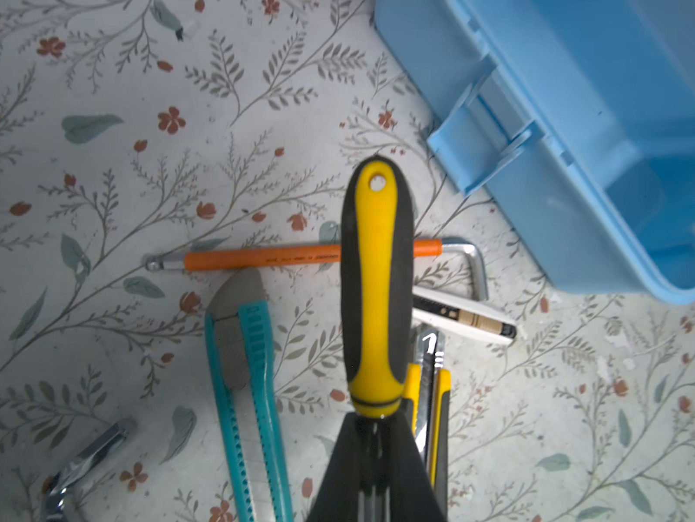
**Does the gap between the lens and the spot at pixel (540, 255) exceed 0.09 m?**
yes

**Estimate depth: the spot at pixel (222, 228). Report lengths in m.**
0.191

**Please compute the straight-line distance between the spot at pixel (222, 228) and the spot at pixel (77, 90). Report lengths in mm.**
119

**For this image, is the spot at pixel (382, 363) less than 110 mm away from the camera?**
yes

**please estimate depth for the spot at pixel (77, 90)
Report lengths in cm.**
19.7

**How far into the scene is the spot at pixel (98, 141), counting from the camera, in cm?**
19.3

